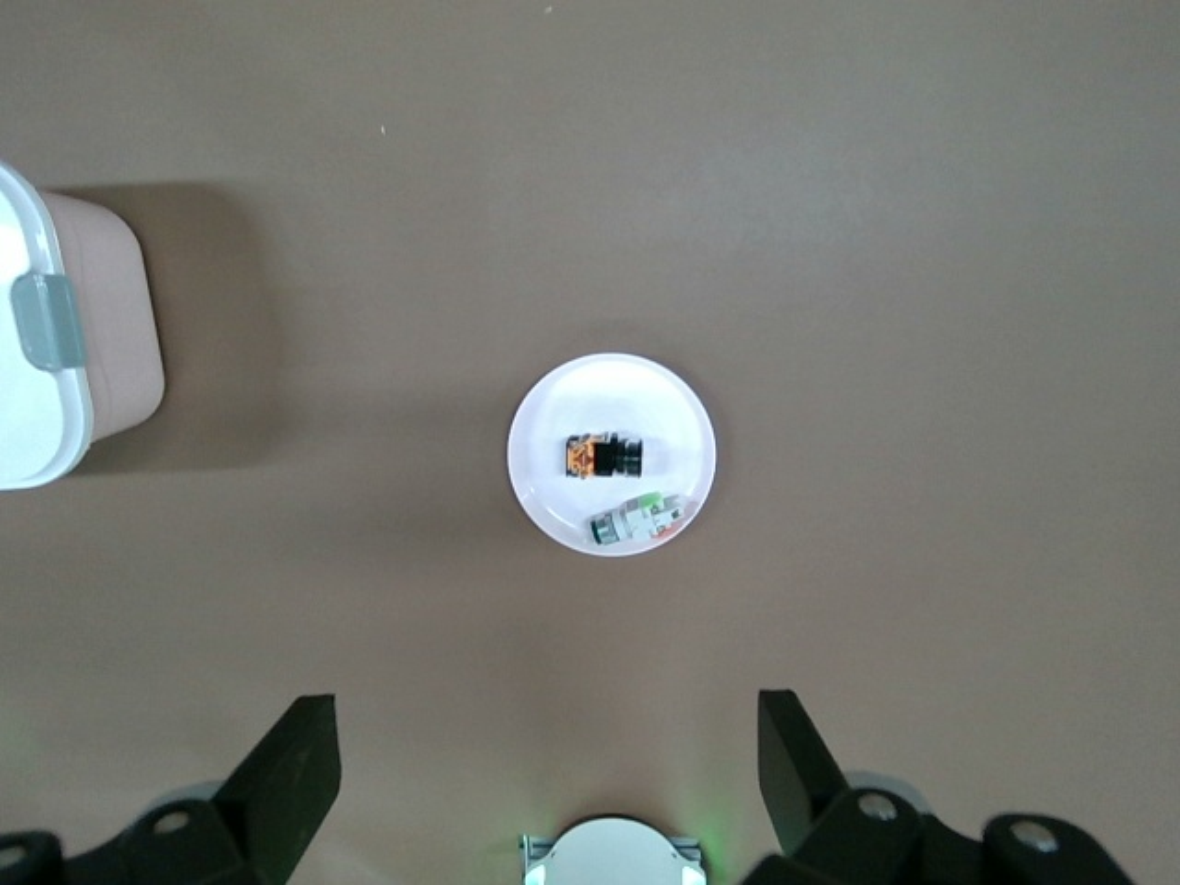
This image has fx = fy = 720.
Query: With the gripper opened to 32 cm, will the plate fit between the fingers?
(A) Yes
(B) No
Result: A
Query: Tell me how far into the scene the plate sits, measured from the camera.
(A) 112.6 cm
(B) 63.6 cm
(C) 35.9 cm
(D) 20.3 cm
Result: B
